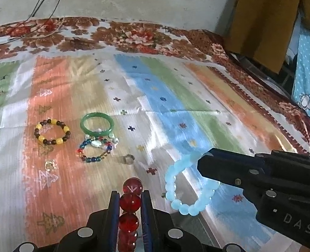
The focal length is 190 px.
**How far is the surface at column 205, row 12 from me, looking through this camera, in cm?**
The surface at column 205, row 12 sits about 119.0 centimetres away.

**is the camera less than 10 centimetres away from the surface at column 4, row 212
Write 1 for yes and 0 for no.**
0

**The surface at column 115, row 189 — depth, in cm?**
I'd say 29.7 centimetres.

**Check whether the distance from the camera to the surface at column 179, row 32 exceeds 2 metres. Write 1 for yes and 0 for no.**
0

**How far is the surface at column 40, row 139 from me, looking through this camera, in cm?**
Somewhere near 32.7 centimetres.

